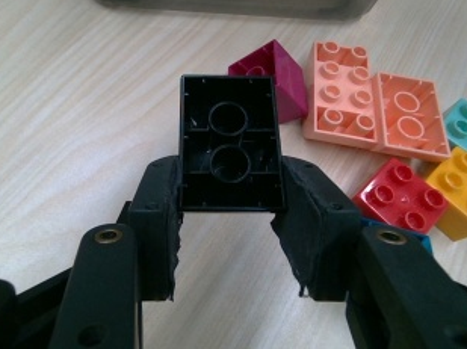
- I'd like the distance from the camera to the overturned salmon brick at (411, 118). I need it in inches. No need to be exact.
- The camera is 6 inches from the overturned salmon brick at (411, 118).
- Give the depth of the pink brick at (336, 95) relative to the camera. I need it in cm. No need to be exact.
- Close to 17 centimetres.
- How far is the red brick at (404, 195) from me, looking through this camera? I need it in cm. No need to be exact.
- It's about 15 centimetres away.
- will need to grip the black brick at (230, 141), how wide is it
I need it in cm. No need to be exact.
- About 3 centimetres, judging by the image.
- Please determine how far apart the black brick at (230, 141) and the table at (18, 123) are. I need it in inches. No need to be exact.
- About 5 inches.
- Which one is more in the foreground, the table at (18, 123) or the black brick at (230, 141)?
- The black brick is closest.
